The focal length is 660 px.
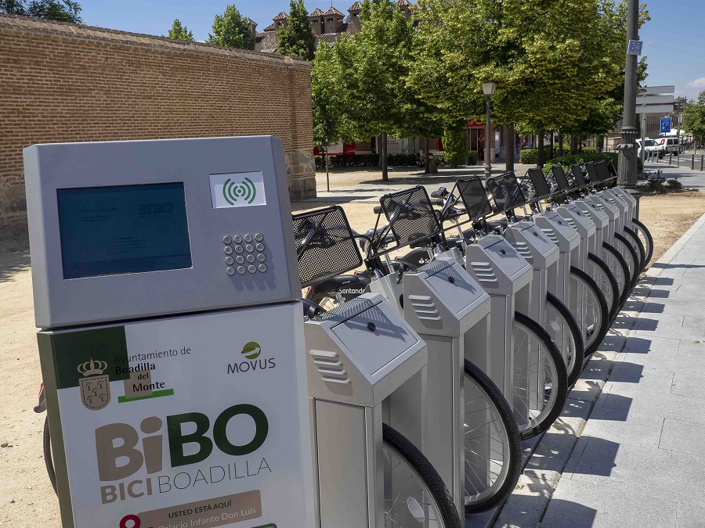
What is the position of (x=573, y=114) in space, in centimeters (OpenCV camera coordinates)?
(693, -469, 2077)

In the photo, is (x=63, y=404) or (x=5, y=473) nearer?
(x=63, y=404)

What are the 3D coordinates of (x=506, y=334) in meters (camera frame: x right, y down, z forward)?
(0.75, 0.34, 3.23)

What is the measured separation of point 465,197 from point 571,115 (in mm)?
17748

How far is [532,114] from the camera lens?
2042cm

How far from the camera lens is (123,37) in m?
15.1

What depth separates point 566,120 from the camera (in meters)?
20.9

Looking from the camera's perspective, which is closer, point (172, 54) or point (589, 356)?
point (589, 356)

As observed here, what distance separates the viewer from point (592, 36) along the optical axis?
20.9 meters

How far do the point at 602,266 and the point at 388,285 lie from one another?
2.68 metres

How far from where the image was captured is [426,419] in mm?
2393

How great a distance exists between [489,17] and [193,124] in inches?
396

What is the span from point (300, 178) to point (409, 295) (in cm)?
1802

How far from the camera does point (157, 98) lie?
16109 millimetres

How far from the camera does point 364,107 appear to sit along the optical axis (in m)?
26.7

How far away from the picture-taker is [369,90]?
1056 inches

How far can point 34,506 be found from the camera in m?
3.22

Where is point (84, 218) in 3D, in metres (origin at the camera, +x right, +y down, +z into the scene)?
(-0.64, -0.11, 1.59)

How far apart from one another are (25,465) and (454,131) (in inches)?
1261

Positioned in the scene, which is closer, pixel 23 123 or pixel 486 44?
pixel 23 123

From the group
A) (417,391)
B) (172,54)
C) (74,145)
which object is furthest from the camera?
(172,54)

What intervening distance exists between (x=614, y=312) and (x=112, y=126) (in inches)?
507

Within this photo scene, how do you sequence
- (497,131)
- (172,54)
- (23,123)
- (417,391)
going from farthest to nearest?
(497,131) > (172,54) > (23,123) > (417,391)
